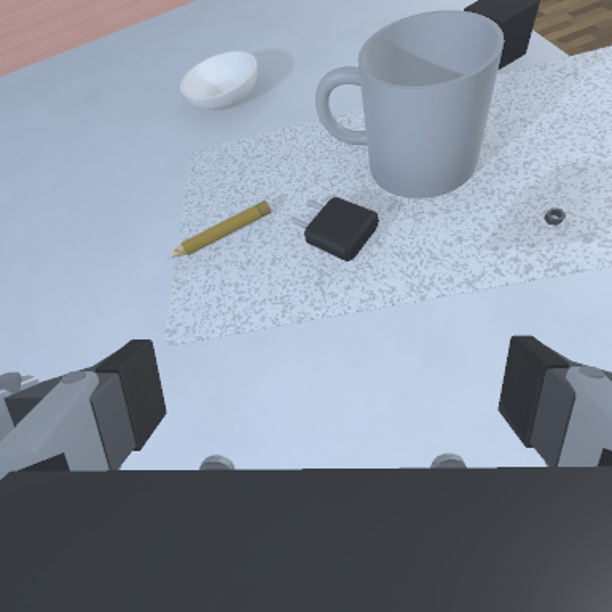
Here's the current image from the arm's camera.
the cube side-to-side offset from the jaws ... Right: 14 cm.
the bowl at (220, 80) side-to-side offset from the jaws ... Left: 12 cm.
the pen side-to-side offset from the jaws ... Left: 8 cm.
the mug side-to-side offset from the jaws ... Right: 5 cm.
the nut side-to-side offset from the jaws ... Right: 14 cm.
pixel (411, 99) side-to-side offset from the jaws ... Right: 4 cm.
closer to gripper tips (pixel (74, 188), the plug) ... The plug.
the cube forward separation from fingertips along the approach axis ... 24 cm.
